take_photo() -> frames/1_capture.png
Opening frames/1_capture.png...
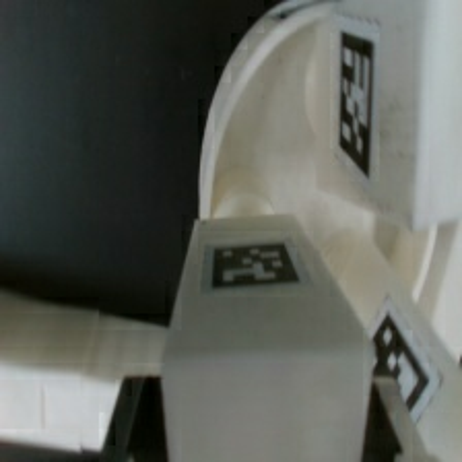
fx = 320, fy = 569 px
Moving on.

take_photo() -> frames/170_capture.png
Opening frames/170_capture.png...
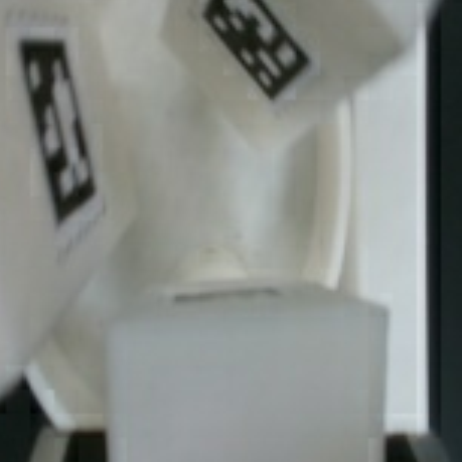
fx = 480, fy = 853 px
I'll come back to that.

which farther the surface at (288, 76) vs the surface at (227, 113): surface at (227, 113)
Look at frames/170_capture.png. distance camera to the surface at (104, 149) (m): 0.12
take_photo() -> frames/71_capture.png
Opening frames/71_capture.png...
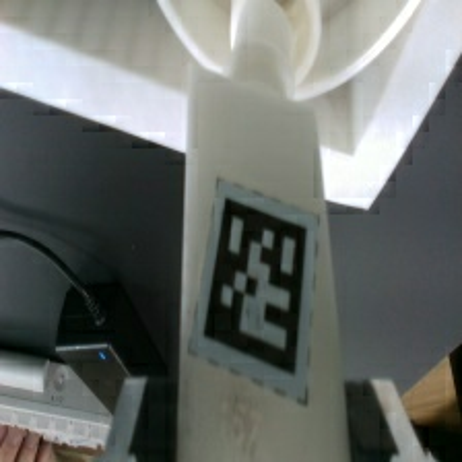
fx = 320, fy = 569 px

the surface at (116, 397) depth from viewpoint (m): 0.31
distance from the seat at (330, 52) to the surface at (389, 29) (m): 0.02
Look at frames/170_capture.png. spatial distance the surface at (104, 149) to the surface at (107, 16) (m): 0.04
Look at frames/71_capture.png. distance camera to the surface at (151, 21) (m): 0.14
